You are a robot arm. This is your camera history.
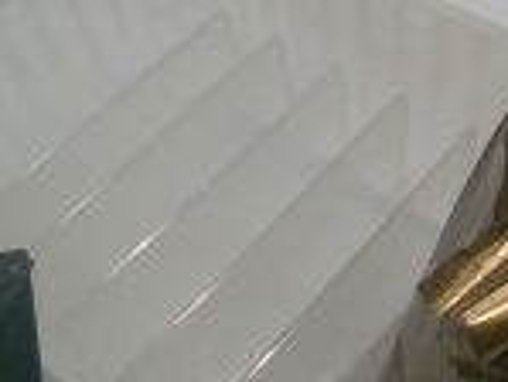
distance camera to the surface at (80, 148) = 25.0 cm
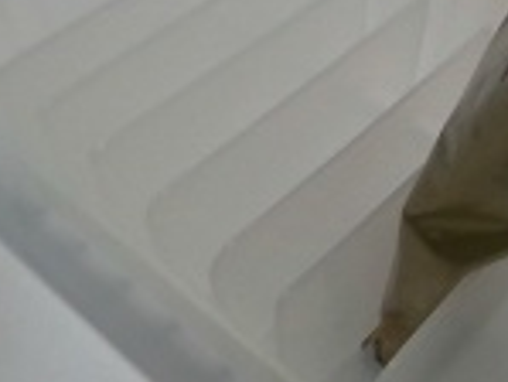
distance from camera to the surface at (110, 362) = 24.1 cm
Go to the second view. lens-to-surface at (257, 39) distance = 25.6 cm
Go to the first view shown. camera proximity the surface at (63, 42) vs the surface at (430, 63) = the surface at (430, 63)
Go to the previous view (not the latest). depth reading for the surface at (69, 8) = 27.3 cm
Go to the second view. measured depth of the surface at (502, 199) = 15.3 cm
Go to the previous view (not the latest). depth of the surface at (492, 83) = 21.9 cm
